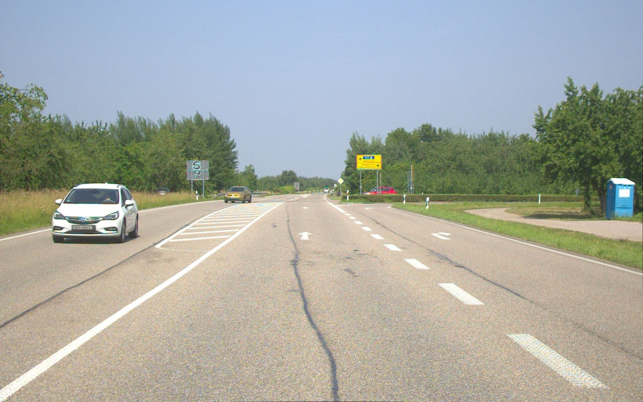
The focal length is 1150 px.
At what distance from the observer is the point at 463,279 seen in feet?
60.0

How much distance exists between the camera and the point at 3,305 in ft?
46.2

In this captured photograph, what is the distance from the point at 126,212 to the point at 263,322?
1749cm

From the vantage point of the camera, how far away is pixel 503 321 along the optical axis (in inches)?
499

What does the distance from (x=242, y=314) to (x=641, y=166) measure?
177 ft

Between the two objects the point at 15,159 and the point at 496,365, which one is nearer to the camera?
the point at 496,365

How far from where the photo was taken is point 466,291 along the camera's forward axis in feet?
53.4

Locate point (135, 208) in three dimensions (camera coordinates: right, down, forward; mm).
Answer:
(-4805, 312, 30049)

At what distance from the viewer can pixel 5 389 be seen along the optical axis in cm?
830

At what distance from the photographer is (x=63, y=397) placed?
8001mm

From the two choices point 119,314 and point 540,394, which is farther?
point 119,314

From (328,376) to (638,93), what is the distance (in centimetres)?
5819

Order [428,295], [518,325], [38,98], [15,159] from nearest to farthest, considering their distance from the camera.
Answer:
[518,325] → [428,295] → [38,98] → [15,159]

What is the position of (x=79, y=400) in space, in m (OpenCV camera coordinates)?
(-1.66, 1.40, 7.96)

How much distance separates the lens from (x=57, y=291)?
52.2ft

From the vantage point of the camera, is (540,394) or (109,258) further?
(109,258)

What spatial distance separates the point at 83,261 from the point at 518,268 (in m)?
8.18

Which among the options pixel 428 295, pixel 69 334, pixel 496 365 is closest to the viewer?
pixel 496 365

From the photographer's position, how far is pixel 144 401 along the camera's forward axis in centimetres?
798

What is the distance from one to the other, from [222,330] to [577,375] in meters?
4.05

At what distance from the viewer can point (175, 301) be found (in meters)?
14.7

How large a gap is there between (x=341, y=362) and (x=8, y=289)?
7.98 m

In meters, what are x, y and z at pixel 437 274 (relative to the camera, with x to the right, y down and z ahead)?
(1.99, 1.30, 19.33)
